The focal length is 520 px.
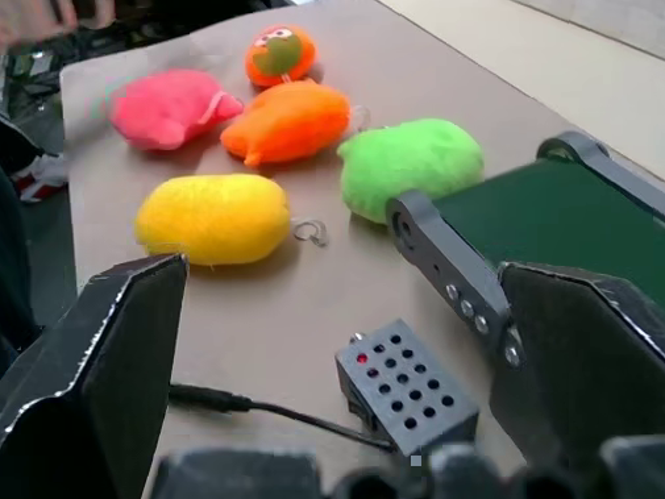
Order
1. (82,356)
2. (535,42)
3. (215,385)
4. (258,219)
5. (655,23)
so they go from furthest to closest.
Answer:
1. (535,42)
2. (655,23)
3. (258,219)
4. (215,385)
5. (82,356)

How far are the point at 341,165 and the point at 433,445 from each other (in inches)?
9.46

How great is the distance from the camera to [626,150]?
0.387 m

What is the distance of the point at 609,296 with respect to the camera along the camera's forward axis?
7.5 centimetres

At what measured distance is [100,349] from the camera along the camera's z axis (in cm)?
6.2

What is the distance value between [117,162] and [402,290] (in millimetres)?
283

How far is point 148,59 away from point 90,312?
59.5 centimetres

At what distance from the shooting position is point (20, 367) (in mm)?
60

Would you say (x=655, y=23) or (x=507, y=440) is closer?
(x=507, y=440)

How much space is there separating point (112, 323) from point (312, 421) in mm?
185

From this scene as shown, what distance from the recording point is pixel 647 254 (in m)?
0.232

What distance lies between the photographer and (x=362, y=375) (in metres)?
0.238

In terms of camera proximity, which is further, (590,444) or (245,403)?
(245,403)

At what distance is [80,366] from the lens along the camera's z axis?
0.059m

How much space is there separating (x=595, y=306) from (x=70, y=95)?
0.589 metres

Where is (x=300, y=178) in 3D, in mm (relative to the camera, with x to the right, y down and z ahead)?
(-25, -55, 399)

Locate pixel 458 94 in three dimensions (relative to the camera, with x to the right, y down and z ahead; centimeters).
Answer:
(11.4, -14.1, 47.4)

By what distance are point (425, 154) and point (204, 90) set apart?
0.211 m

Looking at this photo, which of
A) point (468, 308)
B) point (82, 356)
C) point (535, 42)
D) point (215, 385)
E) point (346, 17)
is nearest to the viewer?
point (82, 356)

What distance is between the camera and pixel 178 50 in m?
0.598

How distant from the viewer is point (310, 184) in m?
0.391

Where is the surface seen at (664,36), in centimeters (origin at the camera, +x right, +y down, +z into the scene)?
(28.9, -18.6, 45.9)

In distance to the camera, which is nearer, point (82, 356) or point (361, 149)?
point (82, 356)
